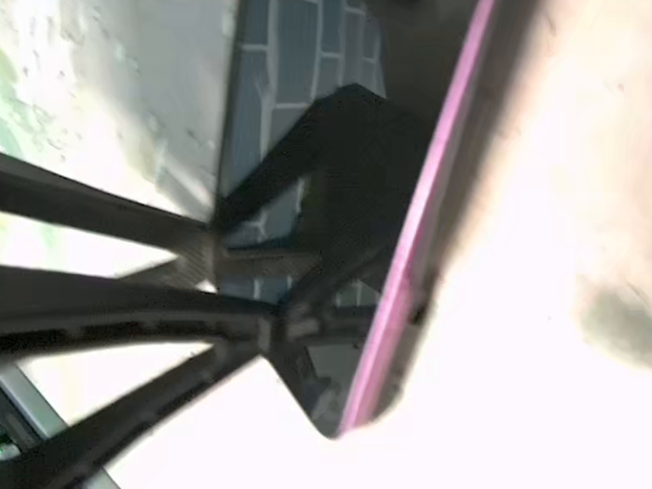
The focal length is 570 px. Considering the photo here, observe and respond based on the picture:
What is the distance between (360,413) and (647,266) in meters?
0.083

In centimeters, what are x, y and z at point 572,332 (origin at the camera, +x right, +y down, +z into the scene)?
(5.0, 1.7, 11.1)

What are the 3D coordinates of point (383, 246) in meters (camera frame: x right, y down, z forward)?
(0.014, 0.001, 0.135)

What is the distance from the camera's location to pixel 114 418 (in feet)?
0.496

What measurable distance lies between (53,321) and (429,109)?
0.251ft

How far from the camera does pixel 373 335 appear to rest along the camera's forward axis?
137 millimetres

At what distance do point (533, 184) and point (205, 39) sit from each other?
111 mm

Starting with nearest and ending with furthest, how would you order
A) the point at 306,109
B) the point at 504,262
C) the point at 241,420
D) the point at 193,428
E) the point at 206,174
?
the point at 504,262, the point at 306,109, the point at 206,174, the point at 241,420, the point at 193,428

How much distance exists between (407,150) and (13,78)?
0.753 ft

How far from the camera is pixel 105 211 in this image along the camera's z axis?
0.158 meters

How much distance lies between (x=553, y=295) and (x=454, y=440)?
5.2 cm

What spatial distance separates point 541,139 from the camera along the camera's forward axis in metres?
0.104

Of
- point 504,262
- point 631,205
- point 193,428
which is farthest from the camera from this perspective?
point 193,428

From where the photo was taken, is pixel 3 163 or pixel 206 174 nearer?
pixel 3 163

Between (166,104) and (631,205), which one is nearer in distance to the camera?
(631,205)

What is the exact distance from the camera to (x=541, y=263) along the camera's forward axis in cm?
11.2

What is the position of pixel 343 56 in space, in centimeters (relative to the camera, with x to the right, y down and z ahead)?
(0.5, -3.9, 13.1)

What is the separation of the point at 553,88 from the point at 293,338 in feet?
0.287

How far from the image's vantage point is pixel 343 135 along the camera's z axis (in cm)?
13.7

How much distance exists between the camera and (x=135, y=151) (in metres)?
0.232

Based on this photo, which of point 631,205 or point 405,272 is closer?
point 631,205

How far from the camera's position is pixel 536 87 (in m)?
0.102

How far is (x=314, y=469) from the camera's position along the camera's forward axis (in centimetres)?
20.1
